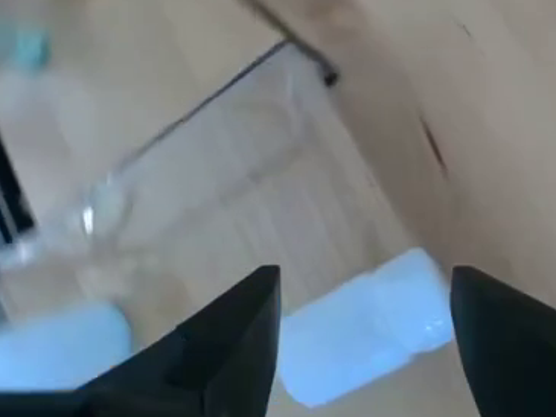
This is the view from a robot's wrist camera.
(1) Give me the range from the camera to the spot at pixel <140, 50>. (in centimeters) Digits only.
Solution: 28.4
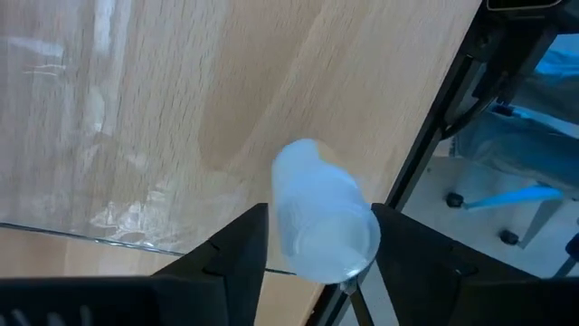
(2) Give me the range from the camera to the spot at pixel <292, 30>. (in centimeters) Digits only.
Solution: 12.5
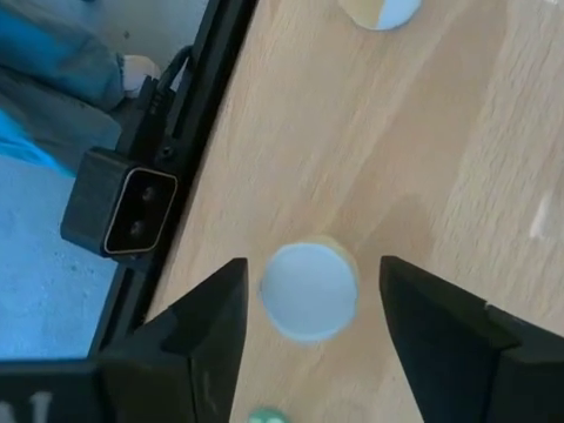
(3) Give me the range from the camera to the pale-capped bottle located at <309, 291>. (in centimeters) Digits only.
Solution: 10.3
